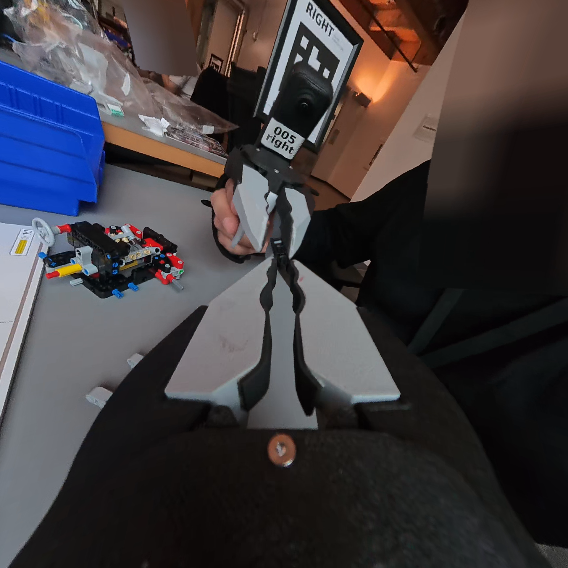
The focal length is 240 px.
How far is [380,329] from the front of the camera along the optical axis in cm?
8.5

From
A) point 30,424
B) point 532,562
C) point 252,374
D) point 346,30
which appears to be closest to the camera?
point 532,562

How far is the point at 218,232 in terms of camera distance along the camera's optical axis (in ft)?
0.903

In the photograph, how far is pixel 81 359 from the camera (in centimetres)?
17.5

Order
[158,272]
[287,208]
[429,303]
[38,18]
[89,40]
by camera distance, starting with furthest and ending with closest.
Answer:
1. [89,40]
2. [38,18]
3. [429,303]
4. [158,272]
5. [287,208]

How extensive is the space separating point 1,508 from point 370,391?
0.180 metres

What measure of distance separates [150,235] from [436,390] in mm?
303

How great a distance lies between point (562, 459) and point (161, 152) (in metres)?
0.669

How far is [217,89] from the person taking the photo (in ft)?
6.593

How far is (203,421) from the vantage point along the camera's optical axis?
0.060 m

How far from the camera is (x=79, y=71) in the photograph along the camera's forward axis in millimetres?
423

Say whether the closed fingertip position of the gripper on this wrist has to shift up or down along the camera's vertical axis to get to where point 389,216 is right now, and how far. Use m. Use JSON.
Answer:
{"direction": "up", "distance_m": 0.092}

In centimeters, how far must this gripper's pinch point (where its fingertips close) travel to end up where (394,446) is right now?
11.6

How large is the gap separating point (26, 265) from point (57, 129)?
13.5 centimetres

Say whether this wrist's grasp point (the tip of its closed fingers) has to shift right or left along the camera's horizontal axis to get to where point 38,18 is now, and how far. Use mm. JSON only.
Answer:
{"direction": "left", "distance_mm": 408}

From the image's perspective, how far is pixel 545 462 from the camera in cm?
19.1

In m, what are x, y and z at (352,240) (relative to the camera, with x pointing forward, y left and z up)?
(0.437, -0.126, 0.079)

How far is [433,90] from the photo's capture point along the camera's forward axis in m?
2.406

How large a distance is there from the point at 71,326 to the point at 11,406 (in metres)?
0.064

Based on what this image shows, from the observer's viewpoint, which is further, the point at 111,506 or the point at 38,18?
the point at 38,18

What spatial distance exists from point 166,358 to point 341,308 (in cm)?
6.4

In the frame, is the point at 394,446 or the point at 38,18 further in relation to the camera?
the point at 38,18

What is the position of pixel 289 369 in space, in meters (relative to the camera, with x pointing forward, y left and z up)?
(0.250, -0.006, -0.090)

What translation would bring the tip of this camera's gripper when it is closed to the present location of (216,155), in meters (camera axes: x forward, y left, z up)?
(0.417, 0.160, 0.292)

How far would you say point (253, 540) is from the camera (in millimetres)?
39

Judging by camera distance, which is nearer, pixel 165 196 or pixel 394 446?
pixel 394 446

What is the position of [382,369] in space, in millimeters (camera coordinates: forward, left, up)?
(71, -29, -25)
